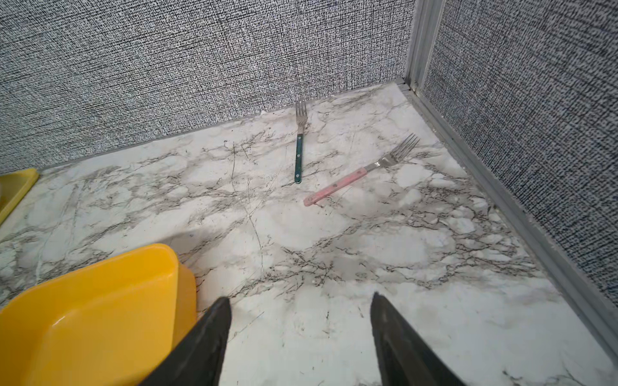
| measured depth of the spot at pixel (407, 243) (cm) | 29 |
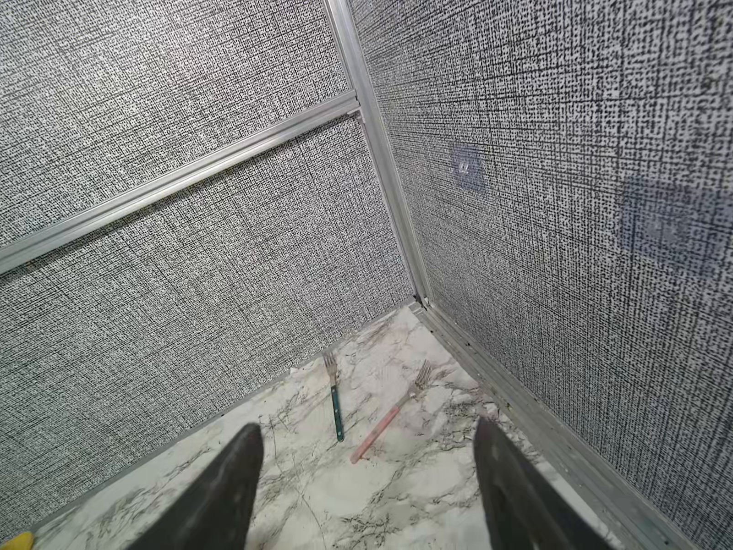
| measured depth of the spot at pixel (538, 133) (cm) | 30 |
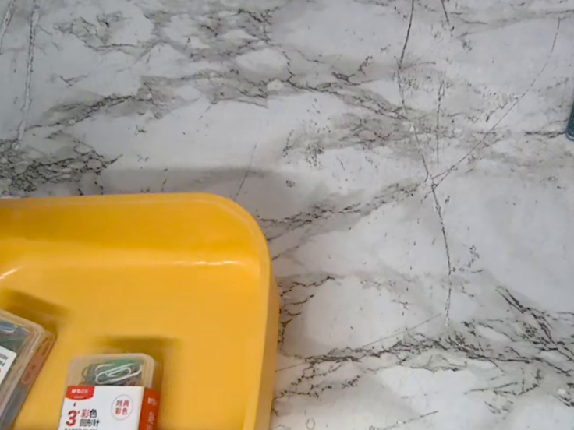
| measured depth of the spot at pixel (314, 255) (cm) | 36 |
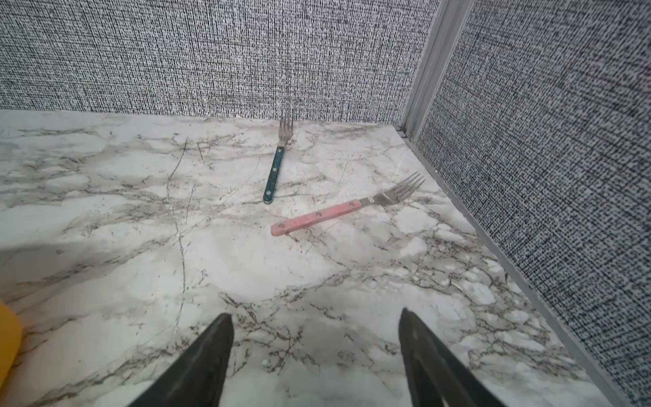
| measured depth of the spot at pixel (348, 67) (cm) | 47 |
